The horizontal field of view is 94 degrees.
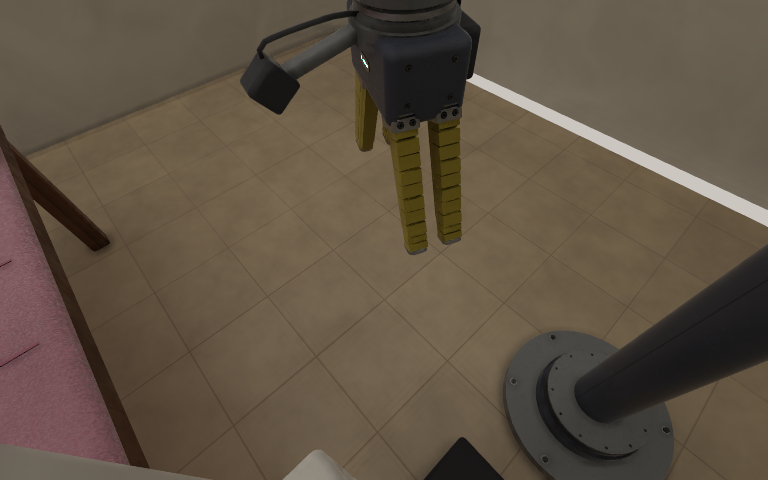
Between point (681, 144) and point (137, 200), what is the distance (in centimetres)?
293.5

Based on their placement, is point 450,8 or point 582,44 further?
point 582,44

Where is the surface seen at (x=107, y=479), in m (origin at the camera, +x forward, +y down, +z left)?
(0.133, 0.089, 0.102)

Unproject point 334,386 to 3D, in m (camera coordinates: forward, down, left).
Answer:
(1.334, 0.544, 0.184)

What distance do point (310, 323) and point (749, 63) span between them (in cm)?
219.8

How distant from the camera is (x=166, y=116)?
2403mm

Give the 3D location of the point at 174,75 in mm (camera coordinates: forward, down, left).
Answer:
(2478, -1135, 1446)

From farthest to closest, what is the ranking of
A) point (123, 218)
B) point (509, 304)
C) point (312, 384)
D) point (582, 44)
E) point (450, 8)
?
point (582, 44)
point (123, 218)
point (509, 304)
point (312, 384)
point (450, 8)

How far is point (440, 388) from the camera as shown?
132.2 cm

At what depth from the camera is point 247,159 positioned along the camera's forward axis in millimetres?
2121

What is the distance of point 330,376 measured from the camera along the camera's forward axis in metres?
1.36

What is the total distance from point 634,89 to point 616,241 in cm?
88.9

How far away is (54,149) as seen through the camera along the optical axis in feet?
7.28

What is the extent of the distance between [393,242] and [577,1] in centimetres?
162.5

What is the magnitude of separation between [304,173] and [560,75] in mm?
1659

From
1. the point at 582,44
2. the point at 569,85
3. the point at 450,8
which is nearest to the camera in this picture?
the point at 450,8

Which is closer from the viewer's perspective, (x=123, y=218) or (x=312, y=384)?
(x=312, y=384)

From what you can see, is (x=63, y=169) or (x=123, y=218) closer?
(x=123, y=218)

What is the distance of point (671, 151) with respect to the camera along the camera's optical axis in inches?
77.66

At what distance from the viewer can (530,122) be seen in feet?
7.47

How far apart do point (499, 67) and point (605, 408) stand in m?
2.21

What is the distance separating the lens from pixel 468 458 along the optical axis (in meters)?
1.03

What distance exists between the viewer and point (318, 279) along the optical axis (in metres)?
1.61
